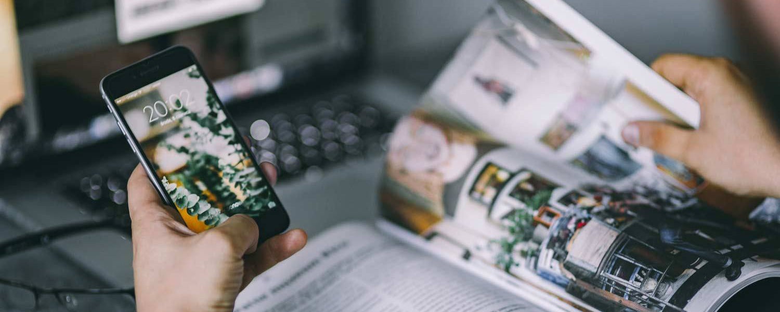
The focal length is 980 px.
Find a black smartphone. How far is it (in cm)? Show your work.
Position in the image: (190, 143)
Endpoints: (129, 66), (265, 238)
Size in the image = sqrt((265 - 129)**2 + (238 - 66)**2) = 219 px
True size ~ 13.2 cm
Depth = focal length * true size / size in the image = 980 * 13.2 / 219 = 59.1 cm
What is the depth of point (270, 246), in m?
0.582
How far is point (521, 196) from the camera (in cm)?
62.6
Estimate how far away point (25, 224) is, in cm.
70.5
